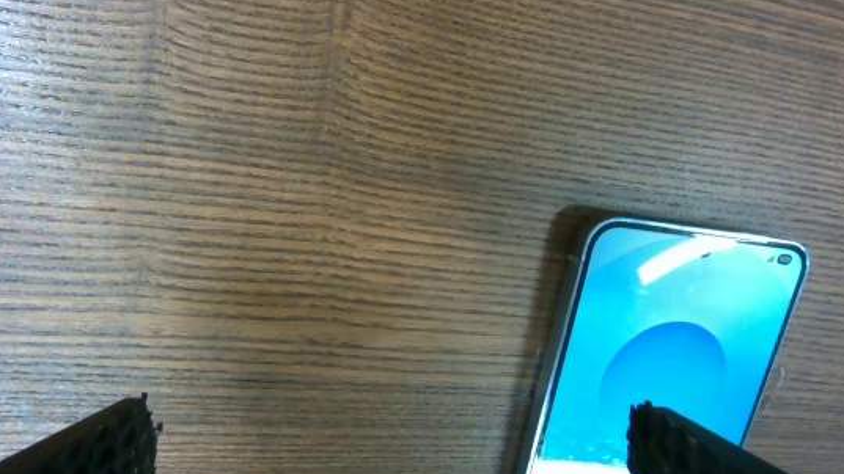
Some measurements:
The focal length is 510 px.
[INFO] the phone at pixel (678, 302) L/R of the gripper: right
[INFO] the phone at pixel (678, 302) depth along approach from the jaw tips (inches): 2
